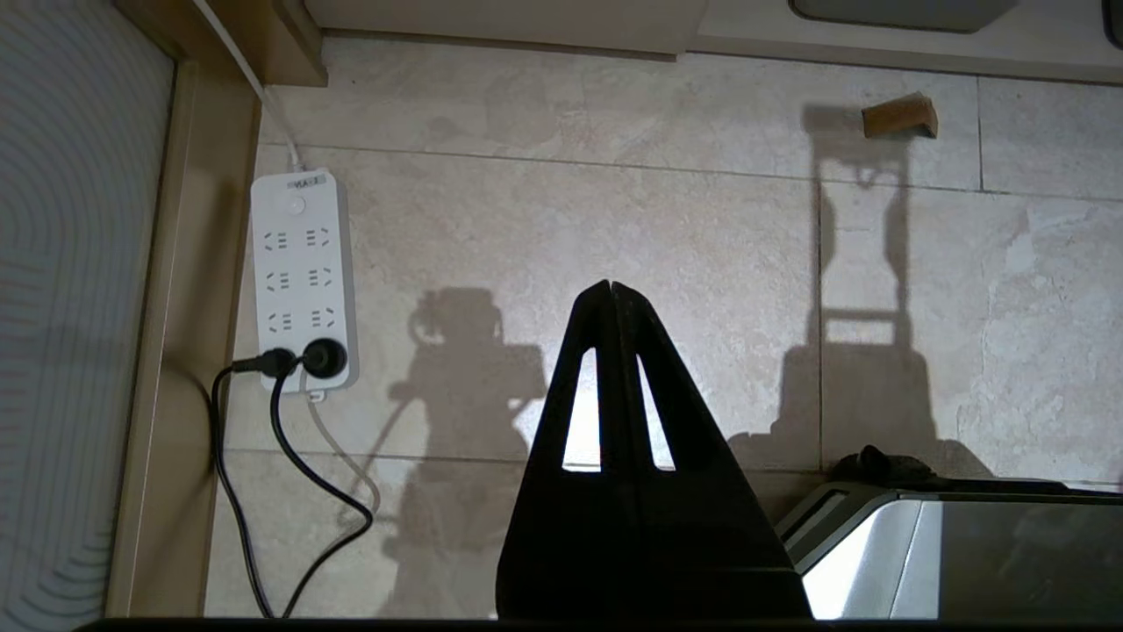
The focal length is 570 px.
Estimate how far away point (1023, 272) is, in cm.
65.7
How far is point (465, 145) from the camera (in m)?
0.636
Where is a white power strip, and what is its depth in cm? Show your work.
Location: (298, 200)
Edges: (296, 173), (310, 392)
Span in the image = √((310 − 296)² + (392 − 173)²) = 219 px
True span ≈ 22.6 cm
Distance = focal length × true span / span in the image = 570 × 22.6 / 219 = 58.8 cm
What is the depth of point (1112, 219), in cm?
66.9
